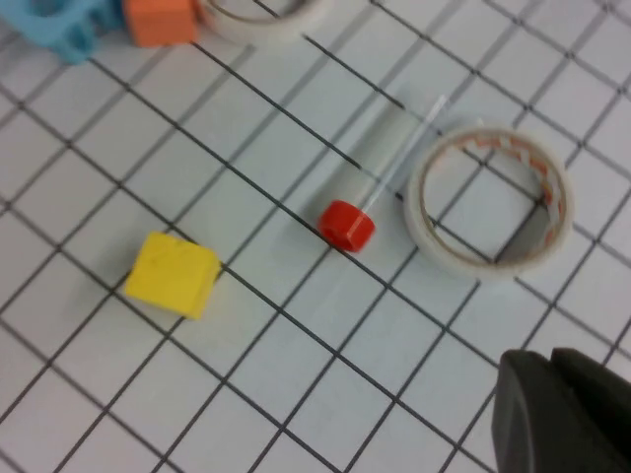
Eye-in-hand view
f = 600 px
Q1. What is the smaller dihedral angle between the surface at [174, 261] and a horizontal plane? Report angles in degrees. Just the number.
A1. 1

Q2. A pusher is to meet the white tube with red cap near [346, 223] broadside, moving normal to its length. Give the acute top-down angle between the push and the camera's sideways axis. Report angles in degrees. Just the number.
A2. 25

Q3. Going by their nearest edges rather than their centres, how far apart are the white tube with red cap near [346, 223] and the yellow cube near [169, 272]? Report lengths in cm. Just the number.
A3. 5.8

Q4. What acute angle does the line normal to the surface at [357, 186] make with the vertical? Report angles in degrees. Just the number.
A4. 1

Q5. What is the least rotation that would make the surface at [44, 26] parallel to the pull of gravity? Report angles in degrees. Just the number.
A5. 86

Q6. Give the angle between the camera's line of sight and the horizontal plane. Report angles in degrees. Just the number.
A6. 73

